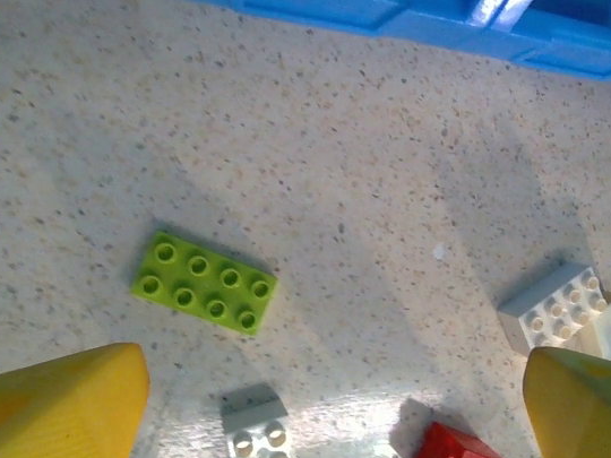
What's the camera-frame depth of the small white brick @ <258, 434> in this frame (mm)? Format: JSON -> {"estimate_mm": 210}
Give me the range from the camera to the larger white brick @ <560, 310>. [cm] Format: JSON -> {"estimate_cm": 26.3}
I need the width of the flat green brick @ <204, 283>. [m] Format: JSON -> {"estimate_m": 0.031}
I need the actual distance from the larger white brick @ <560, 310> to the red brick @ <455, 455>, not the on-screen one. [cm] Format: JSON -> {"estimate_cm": 10.4}
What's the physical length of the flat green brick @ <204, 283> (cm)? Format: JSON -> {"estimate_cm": 6.3}
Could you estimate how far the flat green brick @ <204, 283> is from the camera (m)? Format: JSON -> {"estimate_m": 0.209}
